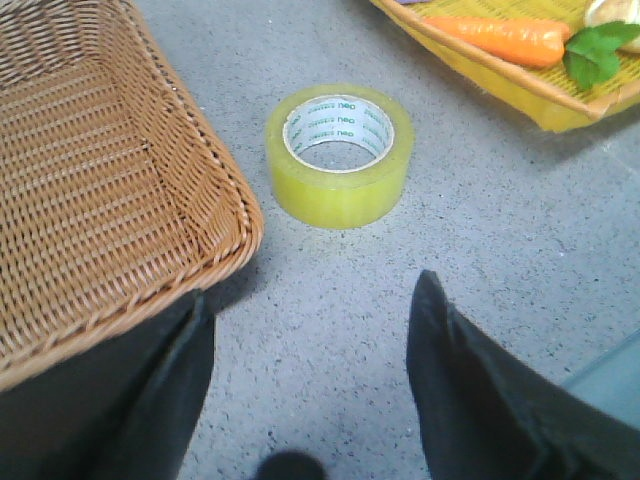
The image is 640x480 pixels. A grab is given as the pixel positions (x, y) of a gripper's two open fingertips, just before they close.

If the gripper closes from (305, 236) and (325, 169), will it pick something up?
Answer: Yes

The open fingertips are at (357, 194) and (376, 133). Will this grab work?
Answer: No

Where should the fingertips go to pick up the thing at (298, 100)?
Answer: [[367, 160], [423, 161]]

